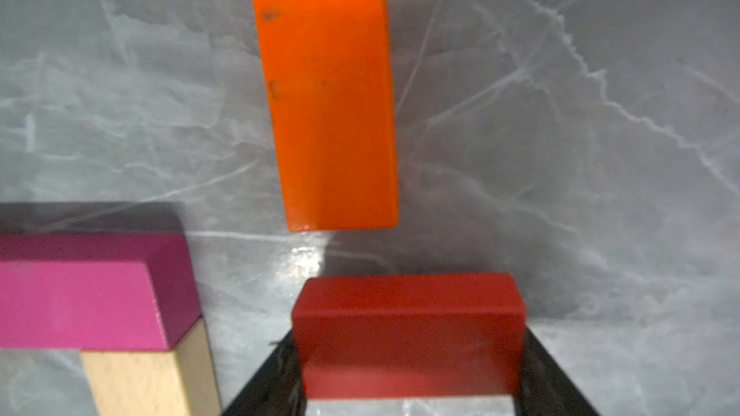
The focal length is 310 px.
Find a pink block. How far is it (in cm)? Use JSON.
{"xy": [91, 292], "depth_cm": 8.8}
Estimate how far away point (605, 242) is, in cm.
9.6
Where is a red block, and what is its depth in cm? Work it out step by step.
Pixel: (392, 336)
Edge pixels: (295, 339), (524, 333)
Size in the image = sqrt((524 - 295)**2 + (339 - 333)**2) = 229 px
Actual size ~ 6.0 cm
Depth = focal length * actual size / size in the image = 310 * 6.0 / 229 = 8.1 cm
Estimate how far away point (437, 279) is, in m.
0.090
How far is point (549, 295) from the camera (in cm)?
10.0
